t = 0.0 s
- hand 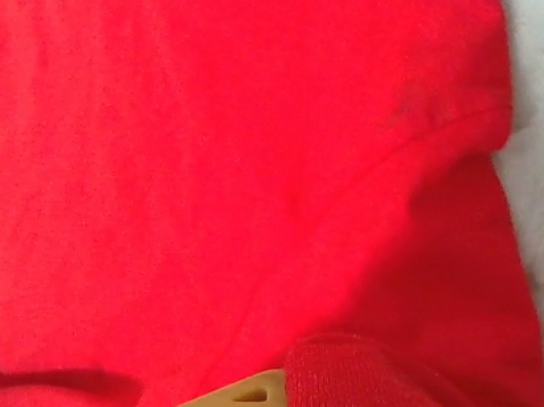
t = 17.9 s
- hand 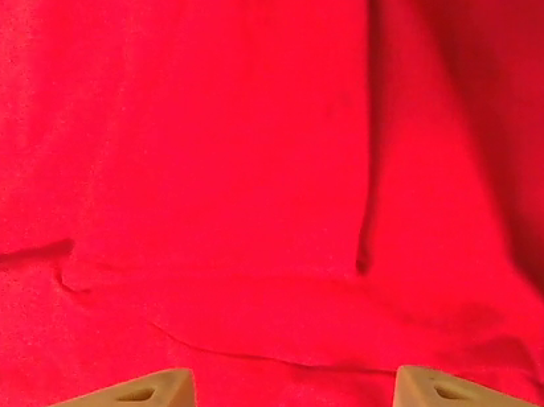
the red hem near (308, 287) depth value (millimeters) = 181
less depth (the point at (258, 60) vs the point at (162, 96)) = point at (258, 60)
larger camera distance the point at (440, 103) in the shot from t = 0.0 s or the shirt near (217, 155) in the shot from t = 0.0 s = shirt near (217, 155) in the shot from t = 0.0 s
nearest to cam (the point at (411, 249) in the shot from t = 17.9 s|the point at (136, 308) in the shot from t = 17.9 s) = point at (411, 249) in the shot from t = 17.9 s
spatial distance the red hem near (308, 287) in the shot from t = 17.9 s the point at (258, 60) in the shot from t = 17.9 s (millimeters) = 80
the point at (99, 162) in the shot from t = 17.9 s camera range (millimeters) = 228
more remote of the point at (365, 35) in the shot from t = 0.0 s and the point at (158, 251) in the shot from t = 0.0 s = point at (158, 251) in the shot from t = 0.0 s
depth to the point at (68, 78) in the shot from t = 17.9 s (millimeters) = 231
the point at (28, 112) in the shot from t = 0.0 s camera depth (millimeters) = 369
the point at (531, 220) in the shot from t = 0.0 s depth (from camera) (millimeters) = 149
